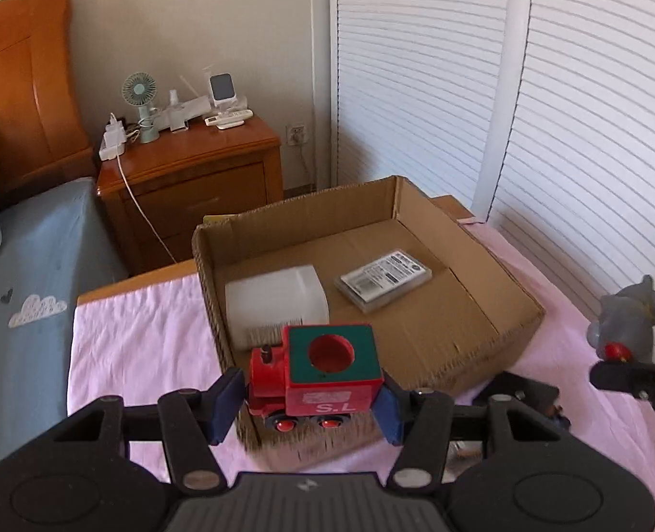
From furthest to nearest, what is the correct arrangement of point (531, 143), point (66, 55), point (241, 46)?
point (241, 46)
point (66, 55)
point (531, 143)

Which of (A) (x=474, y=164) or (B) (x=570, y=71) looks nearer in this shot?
(B) (x=570, y=71)

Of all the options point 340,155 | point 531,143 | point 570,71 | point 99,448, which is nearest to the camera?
point 99,448

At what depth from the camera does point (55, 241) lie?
0.58 m

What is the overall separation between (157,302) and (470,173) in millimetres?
680

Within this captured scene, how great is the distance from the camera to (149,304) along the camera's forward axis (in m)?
0.36

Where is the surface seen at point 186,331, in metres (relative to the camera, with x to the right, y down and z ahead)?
(-0.140, 0.065, 0.334)

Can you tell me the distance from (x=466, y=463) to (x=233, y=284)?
0.24 meters

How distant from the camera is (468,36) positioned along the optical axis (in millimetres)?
578

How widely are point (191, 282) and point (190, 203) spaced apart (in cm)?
52.9

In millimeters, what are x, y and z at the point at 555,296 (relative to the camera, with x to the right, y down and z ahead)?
(274, 32, 365)

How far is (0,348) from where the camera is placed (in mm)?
385

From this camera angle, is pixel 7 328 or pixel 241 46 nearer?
pixel 7 328

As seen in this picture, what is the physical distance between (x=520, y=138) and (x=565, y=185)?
12.1 centimetres

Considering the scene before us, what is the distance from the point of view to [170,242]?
87.9 cm

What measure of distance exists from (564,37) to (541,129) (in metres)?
0.17

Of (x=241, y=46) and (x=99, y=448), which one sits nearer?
(x=99, y=448)

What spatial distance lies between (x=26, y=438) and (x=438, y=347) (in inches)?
19.56

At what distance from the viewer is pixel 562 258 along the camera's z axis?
542 mm

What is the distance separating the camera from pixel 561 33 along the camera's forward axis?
379 millimetres

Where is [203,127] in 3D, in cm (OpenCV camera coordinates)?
(-34.7, -40.0, 92.4)

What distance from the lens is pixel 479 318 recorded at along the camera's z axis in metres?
0.32

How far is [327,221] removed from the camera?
41.4cm
